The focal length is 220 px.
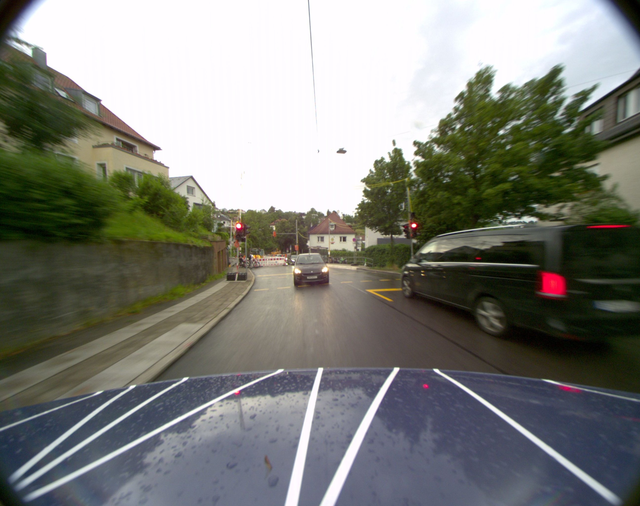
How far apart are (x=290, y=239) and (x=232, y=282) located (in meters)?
40.4

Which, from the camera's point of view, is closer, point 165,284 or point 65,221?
point 65,221

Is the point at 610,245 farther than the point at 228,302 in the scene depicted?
No

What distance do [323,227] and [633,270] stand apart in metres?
50.5

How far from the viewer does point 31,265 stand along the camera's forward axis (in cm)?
371

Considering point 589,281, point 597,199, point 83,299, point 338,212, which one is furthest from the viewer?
point 338,212

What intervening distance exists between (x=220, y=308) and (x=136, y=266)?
8.05ft

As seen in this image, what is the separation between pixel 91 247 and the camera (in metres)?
4.67

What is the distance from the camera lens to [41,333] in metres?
3.77

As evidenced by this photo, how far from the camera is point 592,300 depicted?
2843 mm

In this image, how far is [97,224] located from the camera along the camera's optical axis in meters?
4.46

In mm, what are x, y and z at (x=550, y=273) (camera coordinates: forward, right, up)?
(2946, 3003, -236)

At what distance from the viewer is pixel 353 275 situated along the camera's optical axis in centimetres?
1471

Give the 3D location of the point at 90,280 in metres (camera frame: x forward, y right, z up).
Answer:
(4.70, -4.84, -0.52)

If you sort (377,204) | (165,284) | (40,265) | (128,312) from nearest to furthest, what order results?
(40,265)
(128,312)
(165,284)
(377,204)

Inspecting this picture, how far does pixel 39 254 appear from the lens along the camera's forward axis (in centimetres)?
382

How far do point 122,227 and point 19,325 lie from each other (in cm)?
436

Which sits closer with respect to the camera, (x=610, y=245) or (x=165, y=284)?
(x=610, y=245)

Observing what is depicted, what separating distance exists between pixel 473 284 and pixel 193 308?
23.3 feet

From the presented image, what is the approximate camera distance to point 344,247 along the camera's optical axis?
5055cm

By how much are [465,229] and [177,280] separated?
541 inches

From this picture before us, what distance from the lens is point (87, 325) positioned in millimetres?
4571

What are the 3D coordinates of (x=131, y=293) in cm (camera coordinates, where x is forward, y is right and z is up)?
(588, -496, -99)
